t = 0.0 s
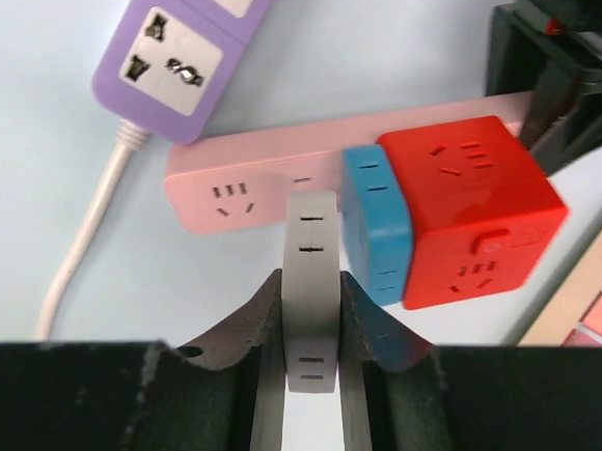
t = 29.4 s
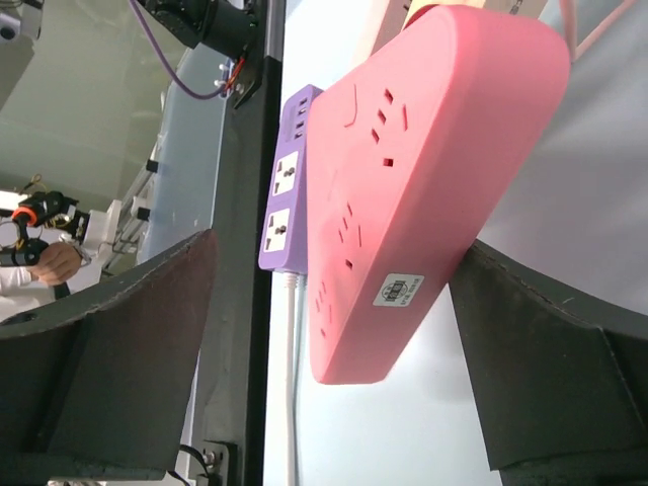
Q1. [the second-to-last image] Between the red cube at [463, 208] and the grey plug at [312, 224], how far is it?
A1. 59 millimeters

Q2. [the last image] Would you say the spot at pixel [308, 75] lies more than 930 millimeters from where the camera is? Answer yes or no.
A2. no

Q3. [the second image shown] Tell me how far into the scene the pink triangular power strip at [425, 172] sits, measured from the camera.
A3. 100 millimeters

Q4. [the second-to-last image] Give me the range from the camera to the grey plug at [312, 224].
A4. 128 millimeters

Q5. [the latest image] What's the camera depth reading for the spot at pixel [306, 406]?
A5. 283 millimeters

